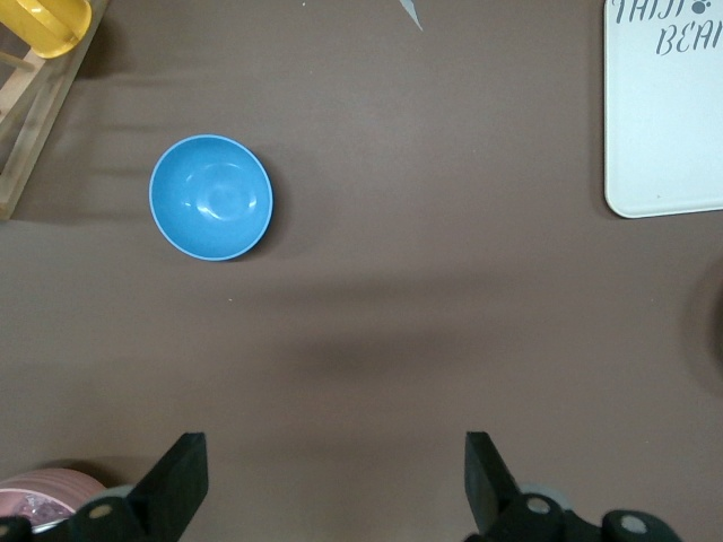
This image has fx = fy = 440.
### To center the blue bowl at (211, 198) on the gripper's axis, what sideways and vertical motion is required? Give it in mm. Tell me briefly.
The gripper should go 170 millimetres left and 122 millimetres up.

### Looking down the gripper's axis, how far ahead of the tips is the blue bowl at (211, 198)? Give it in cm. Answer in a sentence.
The fingertips would come level with the blue bowl at (211, 198) after a forward move of 36.0 centimetres.

